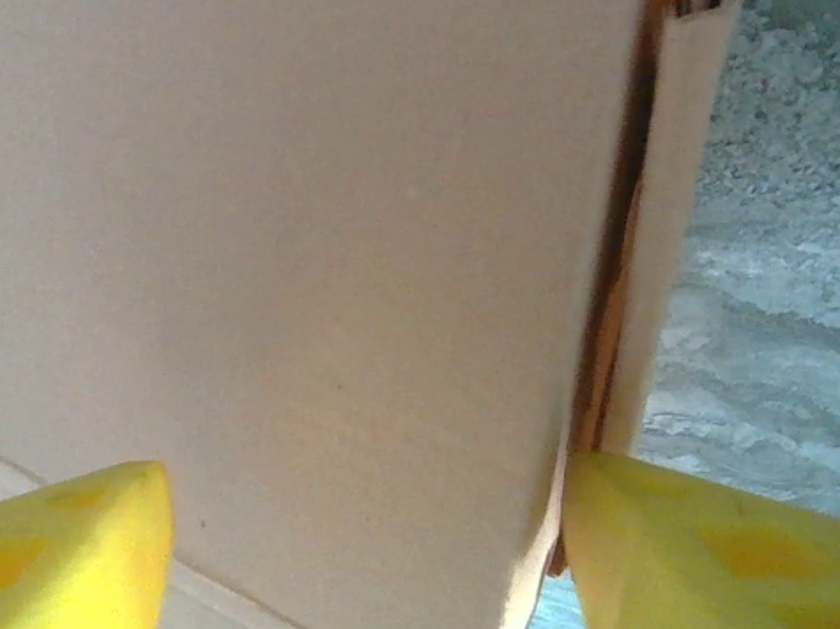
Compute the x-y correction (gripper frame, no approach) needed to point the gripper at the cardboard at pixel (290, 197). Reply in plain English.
It's 1.0 cm left and 3.8 cm up in the gripper's frame.
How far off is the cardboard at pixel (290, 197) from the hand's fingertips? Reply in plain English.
My estimate: 4.1 cm.
